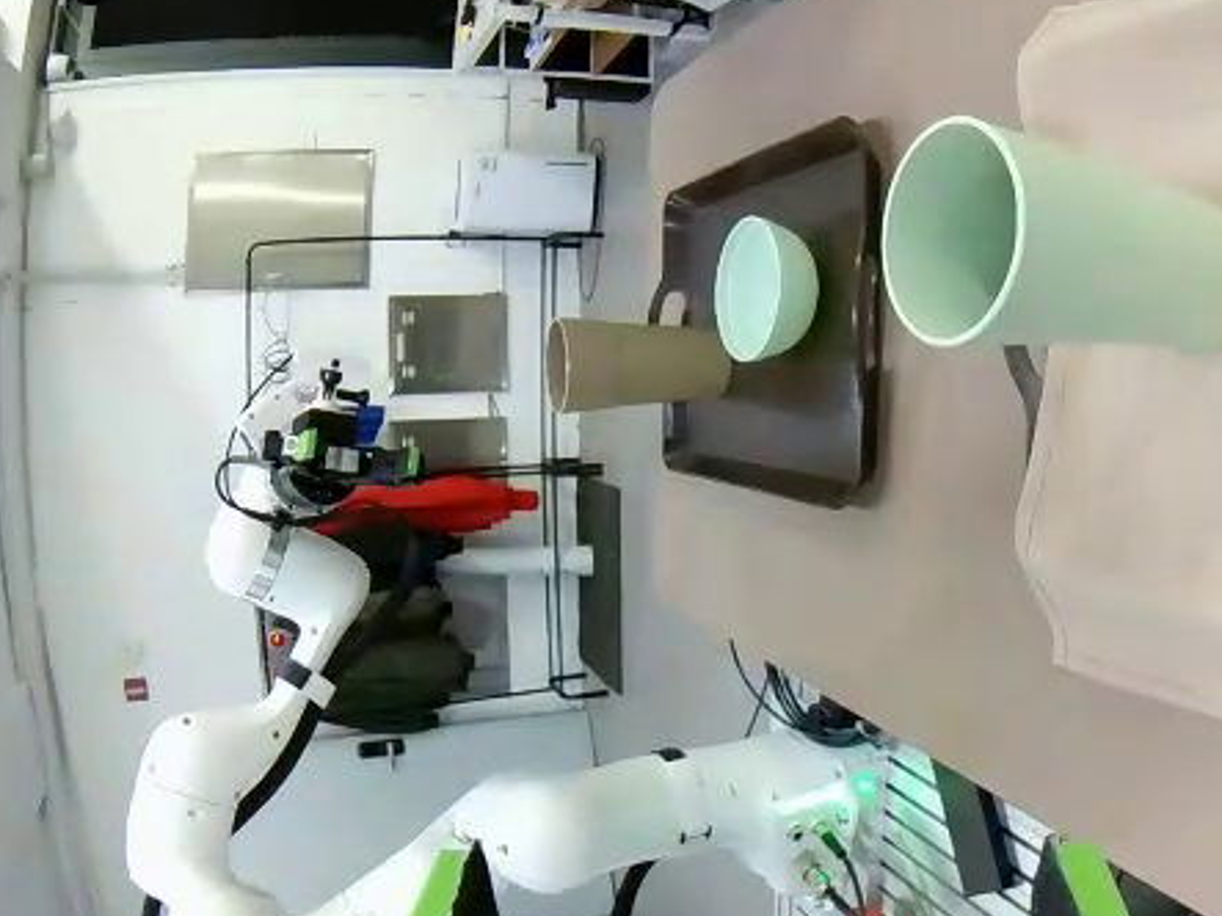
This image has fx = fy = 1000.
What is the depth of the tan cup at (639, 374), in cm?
88.5
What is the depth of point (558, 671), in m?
5.054
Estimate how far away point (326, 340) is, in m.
4.251
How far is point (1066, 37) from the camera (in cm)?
45.6
